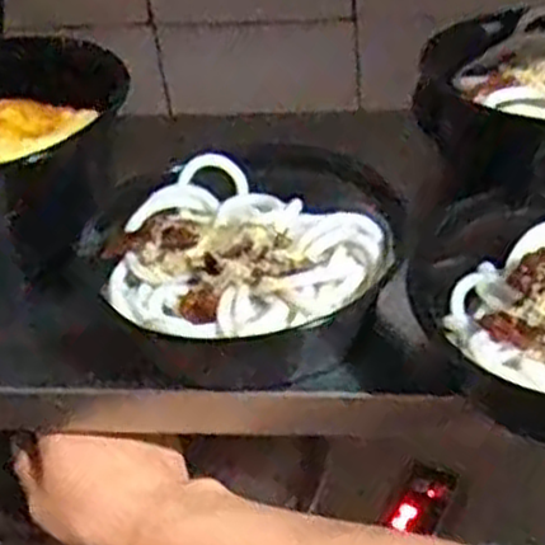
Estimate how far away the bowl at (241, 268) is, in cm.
51.3
